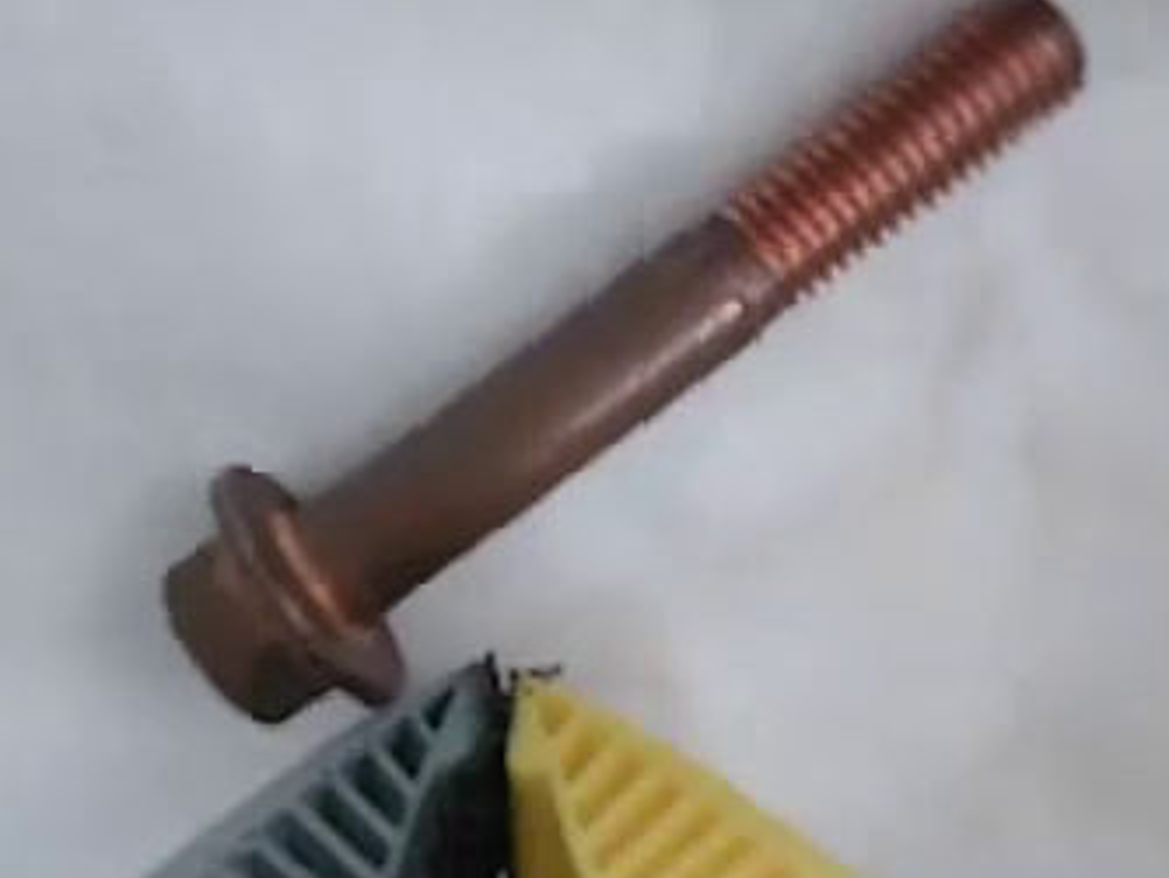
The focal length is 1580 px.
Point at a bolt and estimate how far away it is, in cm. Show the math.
Location: (624, 351)
Edges: (205, 670), (970, 4)
Size in the image = √((970 − 205)² + (670 − 4)²) = 1014 px
Actual size ≈ 7.8 cm
Depth = focal length × actual size / size in the image = 1580 × 7.8 / 1014 = 12.2 cm
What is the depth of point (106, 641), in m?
0.129
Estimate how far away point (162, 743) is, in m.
0.131
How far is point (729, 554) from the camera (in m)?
0.130
